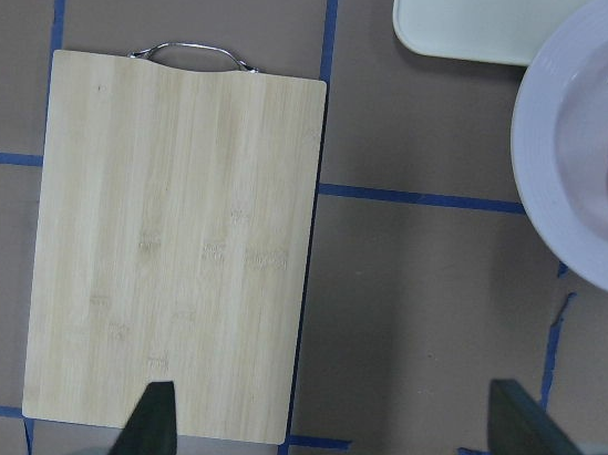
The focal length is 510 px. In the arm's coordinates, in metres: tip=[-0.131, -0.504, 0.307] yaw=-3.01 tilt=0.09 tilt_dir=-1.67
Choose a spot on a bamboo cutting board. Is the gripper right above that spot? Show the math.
Bamboo cutting board: pixel (179, 174)
Spot straight below the gripper: (297, 265)
Offset right in the picture ~ -0.104 m
Offset up in the picture ~ 0.085 m
Picture right, in the arm's axes = (cos(yaw), sin(yaw)) = (cos(-3.01), sin(-3.01)) = (-0.991, -0.131)
Picture up, in the arm's axes = (-sin(yaw), cos(yaw)) = (0.131, -0.991)
Move = offset right * picture right + offset up * picture up = -0.104 * (-0.991, -0.131) + 0.085 * (0.131, -0.991) = (0.114, -0.071) m
New position = tip + move = (-0.131, -0.504) + (0.114, -0.071) = (-0.017, -0.575) m
Distance to move = sqrt(0.114**2 + (-0.071)**2) = 0.134 m
Lined up (within 0.02 m)? 0.134 >= 0.02, so no
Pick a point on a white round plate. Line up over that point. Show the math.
White round plate: pixel (576, 107)
Spot straight below the gripper: (297, 265)
Offset right in the picture ~ 0.220 m
Offset up in the picture ~ 0.127 m
Picture right, in the arm's axes = (cos(yaw), sin(yaw)) = (cos(-3.01), sin(-3.01)) = (-0.991, -0.131)
Picture up, in the arm's axes = (-sin(yaw), cos(yaw)) = (0.131, -0.991)
Move = offset right * picture right + offset up * picture up = 0.220 * (-0.991, -0.131) + 0.127 * (0.131, -0.991) = (-0.201, -0.155) m
New position = tip + move = (-0.131, -0.504) + (-0.201, -0.155) = (-0.332, -0.659) m
Distance to move = sqrt((-0.201)**2 + (-0.155)**2) = 0.254 m
Lined up before moving (within 0.02 m)? 0.254 >= 0.02, so no
